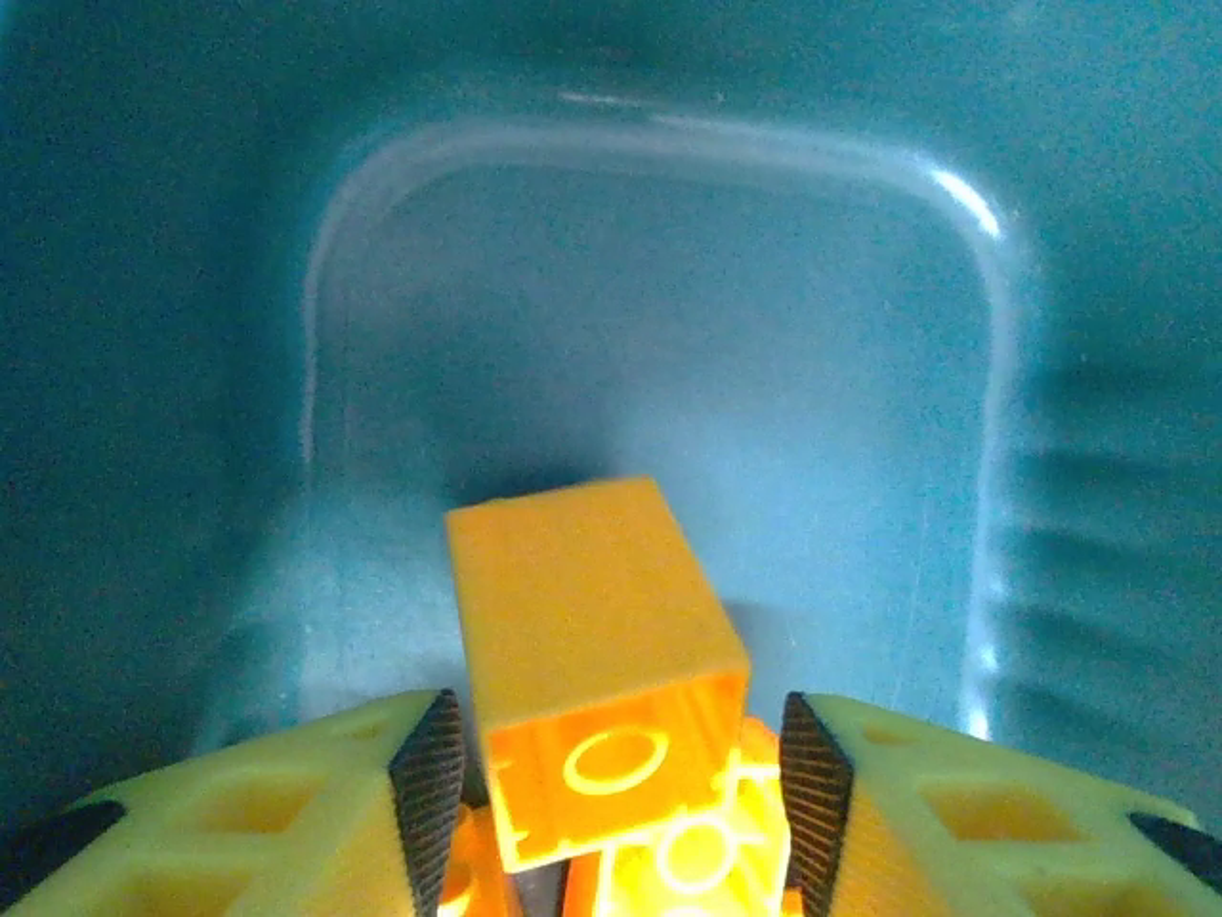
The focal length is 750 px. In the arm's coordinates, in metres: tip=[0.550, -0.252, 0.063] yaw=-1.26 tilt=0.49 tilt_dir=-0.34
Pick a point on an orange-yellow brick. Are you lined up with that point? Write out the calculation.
Orange-yellow brick: at (594, 660)
Going straight down, the gripper lands at: (621, 730)
Error right in the image ≈ -0.005 m
Error up in the image ≈ 0.013 m
Image right, in the arm's axes = (cos(yaw), sin(yaw)) = (cos(-1.26), sin(-1.26)) = (0.306, -0.952)
Image up, in the arm's axes = (-sin(yaw), cos(yaw)) = (0.952, 0.306)
Move = error right * image right + error up * image up = -0.005 * (0.306, -0.952) + 0.013 * (0.952, 0.306) = (0.011, 0.009) m
Goal = tip + move = (0.550, -0.252) + (0.011, 0.009) = (0.561, -0.243) m
Distance to move = sqrt(0.011^2 + 0.009^2) = 0.014 m
Lined up (within 0.02 m)? 0.014 < 0.02, so yes
